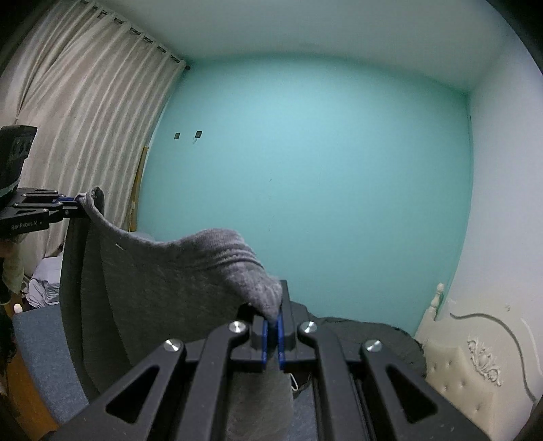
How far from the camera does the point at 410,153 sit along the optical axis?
1199 millimetres

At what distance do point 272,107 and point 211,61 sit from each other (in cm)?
118.1

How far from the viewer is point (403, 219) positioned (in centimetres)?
123.4

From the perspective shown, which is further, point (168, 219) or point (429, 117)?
point (168, 219)

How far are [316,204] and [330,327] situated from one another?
0.83 meters

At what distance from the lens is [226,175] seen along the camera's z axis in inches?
64.19

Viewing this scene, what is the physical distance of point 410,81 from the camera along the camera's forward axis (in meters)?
1.15

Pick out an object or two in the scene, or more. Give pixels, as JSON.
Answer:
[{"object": "cream curtain", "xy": [85, 95]}, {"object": "white headboard", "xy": [468, 360]}]

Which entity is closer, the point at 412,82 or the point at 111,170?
the point at 412,82

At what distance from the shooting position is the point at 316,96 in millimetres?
1404

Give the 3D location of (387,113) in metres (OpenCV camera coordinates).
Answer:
(0.900, -0.923, 1.240)

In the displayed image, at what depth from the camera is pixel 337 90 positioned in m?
1.35

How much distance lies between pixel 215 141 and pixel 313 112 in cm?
86.5

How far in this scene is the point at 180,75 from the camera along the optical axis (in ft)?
5.89

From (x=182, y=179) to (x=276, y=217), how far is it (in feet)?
3.22

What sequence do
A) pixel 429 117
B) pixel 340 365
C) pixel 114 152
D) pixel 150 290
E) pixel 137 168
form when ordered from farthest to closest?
pixel 137 168
pixel 114 152
pixel 429 117
pixel 150 290
pixel 340 365

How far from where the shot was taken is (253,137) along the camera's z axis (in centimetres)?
156.4

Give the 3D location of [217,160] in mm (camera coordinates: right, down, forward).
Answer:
(-454, -609, 1659)
